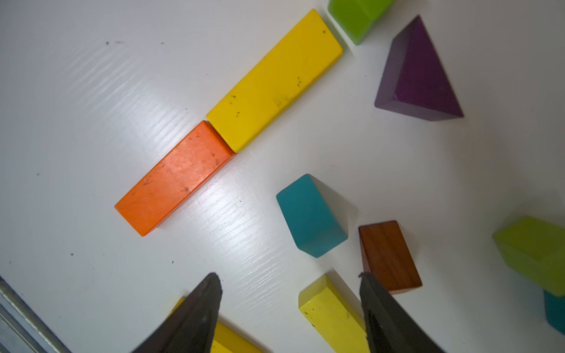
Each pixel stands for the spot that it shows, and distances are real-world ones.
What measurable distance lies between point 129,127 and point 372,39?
180mm

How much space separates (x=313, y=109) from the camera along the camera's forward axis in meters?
0.14

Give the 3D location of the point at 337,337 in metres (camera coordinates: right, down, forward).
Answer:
(0.041, 0.124, 0.160)

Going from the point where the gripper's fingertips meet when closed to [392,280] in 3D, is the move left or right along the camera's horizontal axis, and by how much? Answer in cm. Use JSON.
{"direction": "right", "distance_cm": 7.2}

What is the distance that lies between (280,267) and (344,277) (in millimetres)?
54

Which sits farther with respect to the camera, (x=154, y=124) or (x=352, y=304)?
(x=352, y=304)

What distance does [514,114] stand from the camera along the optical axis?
0.464 feet

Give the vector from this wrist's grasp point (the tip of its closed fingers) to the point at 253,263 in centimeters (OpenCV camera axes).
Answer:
(-2.8, 1.9, 6.8)

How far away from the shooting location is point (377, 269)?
14.0cm

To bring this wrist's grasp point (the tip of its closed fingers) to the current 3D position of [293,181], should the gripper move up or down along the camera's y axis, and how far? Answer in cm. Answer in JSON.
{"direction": "up", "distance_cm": 4.5}

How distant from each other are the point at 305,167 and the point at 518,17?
0.17m

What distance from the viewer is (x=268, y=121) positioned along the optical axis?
0.13m

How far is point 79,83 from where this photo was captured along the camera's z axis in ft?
0.46

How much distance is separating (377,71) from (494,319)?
0.22 m

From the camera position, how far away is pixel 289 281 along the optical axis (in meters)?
0.17

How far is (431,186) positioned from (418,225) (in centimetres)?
3.1

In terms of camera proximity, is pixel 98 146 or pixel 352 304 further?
pixel 352 304

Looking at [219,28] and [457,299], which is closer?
[219,28]

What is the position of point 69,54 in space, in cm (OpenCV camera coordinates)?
(-15.0, -7.6, 13.6)

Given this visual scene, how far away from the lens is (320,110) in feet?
0.46

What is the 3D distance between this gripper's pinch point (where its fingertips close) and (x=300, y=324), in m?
0.11

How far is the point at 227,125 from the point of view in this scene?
131 mm

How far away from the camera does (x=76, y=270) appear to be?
0.16 meters

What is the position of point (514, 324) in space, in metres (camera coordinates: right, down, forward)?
(0.196, 0.122, 0.170)

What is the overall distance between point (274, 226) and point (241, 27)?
0.14 m
